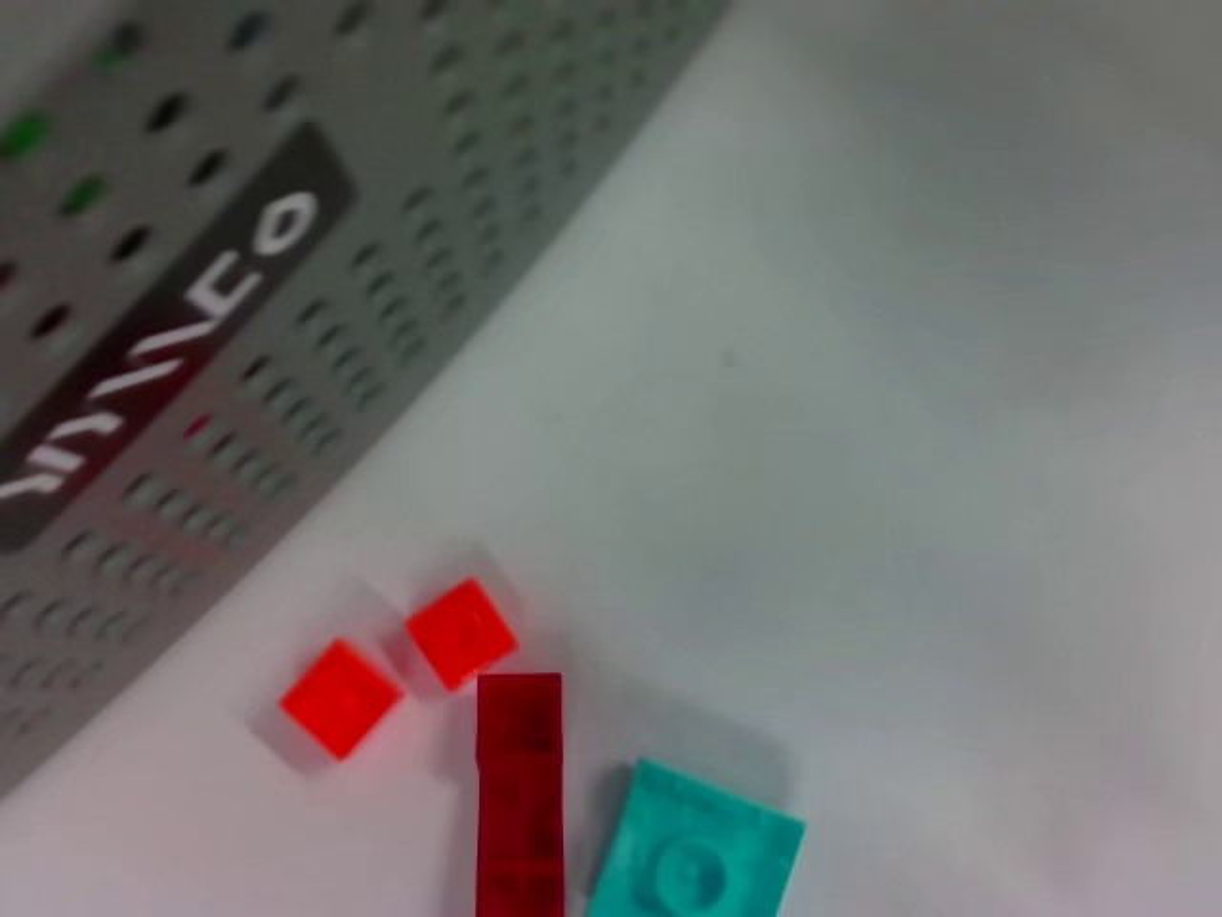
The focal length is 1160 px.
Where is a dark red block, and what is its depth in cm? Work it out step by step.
Pixel: (518, 795)
Endpoints: (478, 794), (562, 794)
Span in pixels = 562 - 478 = 84 px
True span ≈ 1.5 cm
Depth = focal length × true span / span in pixels = 1160 × 1.5 / 84 = 20.7 cm
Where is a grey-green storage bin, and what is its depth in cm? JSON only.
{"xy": [442, 209], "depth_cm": 16.1}
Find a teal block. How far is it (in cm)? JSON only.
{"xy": [695, 868], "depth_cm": 20.6}
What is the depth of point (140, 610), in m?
0.176
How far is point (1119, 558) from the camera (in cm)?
22.7
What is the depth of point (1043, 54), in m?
0.244
